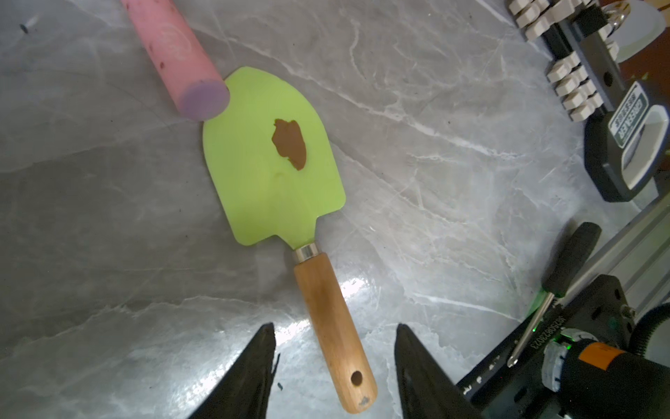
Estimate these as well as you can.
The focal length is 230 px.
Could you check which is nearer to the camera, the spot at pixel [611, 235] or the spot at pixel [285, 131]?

the spot at pixel [285, 131]

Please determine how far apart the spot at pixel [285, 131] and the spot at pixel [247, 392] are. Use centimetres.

12.5 centimeters

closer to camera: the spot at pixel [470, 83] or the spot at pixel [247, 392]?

the spot at pixel [247, 392]

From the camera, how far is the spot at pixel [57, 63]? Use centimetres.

12.1 centimeters

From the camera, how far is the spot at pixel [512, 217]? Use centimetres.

20.7 centimeters

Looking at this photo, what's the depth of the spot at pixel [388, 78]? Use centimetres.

17.7 centimeters

